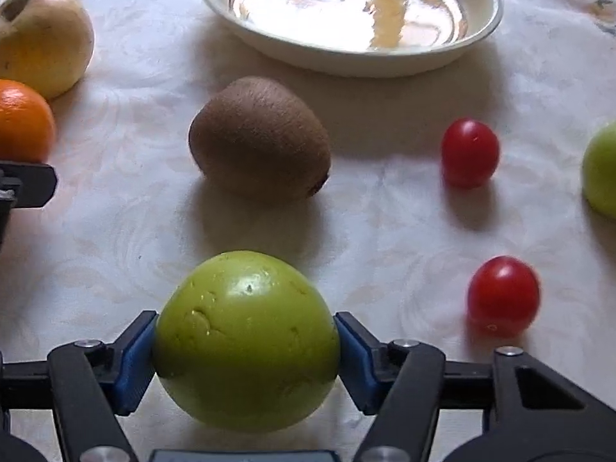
Suppose the green apple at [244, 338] were placed in the kiwi's spot. Would it appear smaller in the camera image than it does now?
[1] yes [2] no
[1] yes

If the two objects were actually the same size, which would look smaller in the image, the green apple or the kiwi?
[1] the green apple [2] the kiwi
[2] the kiwi

